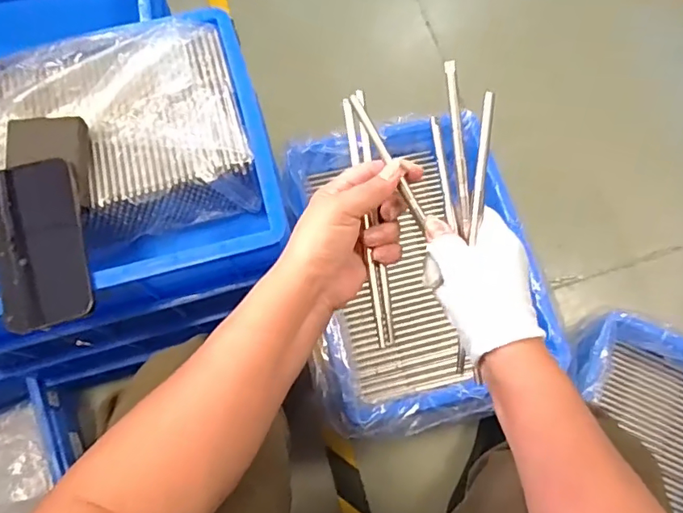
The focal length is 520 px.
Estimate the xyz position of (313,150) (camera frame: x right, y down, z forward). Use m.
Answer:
(-0.040, -0.154, 0.752)

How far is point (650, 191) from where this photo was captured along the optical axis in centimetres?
90.4

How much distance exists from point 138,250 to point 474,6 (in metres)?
1.12

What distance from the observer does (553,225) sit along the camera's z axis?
939 millimetres

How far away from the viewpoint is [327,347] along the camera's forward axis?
26.12 inches

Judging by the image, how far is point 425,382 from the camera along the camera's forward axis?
0.68 m

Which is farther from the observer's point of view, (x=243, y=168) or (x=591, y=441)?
(x=243, y=168)

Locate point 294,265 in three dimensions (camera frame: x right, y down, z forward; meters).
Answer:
(-0.034, 0.006, 0.375)

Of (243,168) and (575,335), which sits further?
(575,335)

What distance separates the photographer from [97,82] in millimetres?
572

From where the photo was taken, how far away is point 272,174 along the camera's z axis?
0.53m

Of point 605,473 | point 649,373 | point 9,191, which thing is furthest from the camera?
point 649,373

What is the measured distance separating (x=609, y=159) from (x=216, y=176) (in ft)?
2.43

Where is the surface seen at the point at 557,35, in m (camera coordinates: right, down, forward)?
(0.531, -0.541, 1.236)

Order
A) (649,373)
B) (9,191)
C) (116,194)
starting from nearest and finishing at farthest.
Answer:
(9,191) < (116,194) < (649,373)

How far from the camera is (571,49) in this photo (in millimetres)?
1231

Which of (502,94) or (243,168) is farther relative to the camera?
(502,94)

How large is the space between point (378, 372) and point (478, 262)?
1.166 feet

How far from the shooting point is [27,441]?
2.396 ft

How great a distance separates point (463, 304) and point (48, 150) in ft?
1.43

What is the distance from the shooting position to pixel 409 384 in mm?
686

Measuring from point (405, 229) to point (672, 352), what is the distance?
572 millimetres

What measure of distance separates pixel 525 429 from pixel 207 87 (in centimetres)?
46.9
